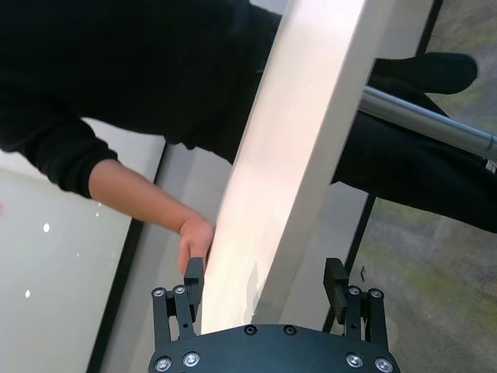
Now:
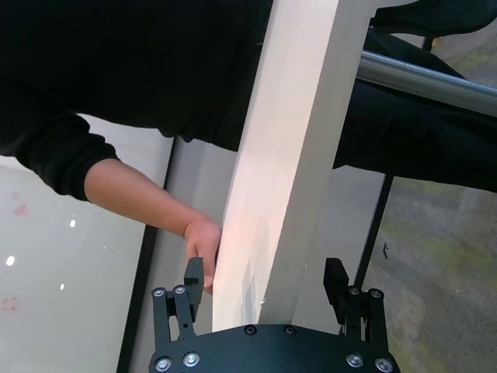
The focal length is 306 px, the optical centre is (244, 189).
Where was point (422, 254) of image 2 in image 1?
[398, 279]
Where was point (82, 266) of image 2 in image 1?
[57, 271]
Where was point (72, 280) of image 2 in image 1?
[44, 285]
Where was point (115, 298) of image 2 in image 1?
[88, 306]
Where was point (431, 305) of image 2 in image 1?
[404, 329]
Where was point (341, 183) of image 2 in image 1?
[324, 204]
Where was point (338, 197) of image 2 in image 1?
[321, 218]
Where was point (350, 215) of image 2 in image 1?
[331, 237]
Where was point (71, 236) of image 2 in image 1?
[49, 239]
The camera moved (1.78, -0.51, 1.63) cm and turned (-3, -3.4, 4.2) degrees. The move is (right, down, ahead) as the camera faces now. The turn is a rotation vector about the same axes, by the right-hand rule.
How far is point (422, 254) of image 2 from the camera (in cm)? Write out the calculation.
Match in image 1: (398, 279)
Lens distortion: small
Without the rotation = (398, 279) rotated by (3, 3.4, -4.2) degrees = (425, 252)
Disparity in x = 425 - 422 = 3 px, too small to triangulate
Depth by eye ≈ 112.8 cm
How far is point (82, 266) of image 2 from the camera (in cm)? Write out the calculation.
Match in image 1: (57, 271)
Lens distortion: small
Without the rotation = (57, 271) rotated by (3, 3.4, -4.2) degrees = (89, 264)
Disparity in x = 89 - 82 = 7 px, too small to triangulate
Depth by eye ≈ 130.3 cm
